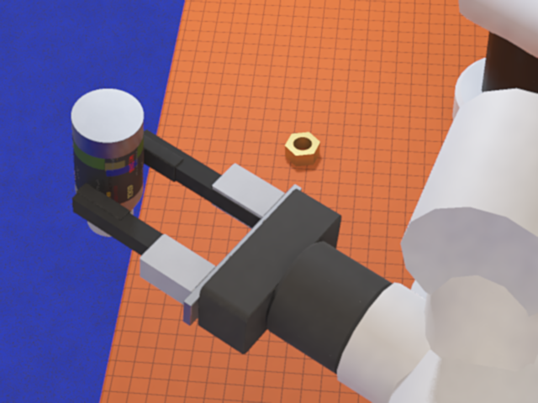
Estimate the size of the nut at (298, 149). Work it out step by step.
Real size ≈ 2.9 cm
Endpoints: (285, 149), (319, 149)
Size in the image = 319 − 285 = 34 px
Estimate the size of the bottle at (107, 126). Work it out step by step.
Real size ≈ 6.5 cm
Endpoints: (107, 89), (107, 195)
Size in the image = 195 − 89 = 106 px
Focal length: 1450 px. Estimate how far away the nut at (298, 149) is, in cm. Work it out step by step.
Distance = focal length × real size ÷ size in the image = 1450 × 2.9 ÷ 34 = 123.7 cm
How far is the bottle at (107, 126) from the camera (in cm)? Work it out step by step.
Distance = focal length × real size ÷ size in the image = 1450 × 6.5 ÷ 106 = 88.9 cm
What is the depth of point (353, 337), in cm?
81.0
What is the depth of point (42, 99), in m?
2.383
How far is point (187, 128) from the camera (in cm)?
124.2
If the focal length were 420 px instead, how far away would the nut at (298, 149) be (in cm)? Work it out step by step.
Distance = focal length × real size ÷ size in the image = 420 × 2.9 ÷ 34 = 35.8 cm
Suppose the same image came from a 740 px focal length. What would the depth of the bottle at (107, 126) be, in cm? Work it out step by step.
Distance = focal length × real size ÷ size in the image = 740 × 6.5 ÷ 106 = 45.4 cm
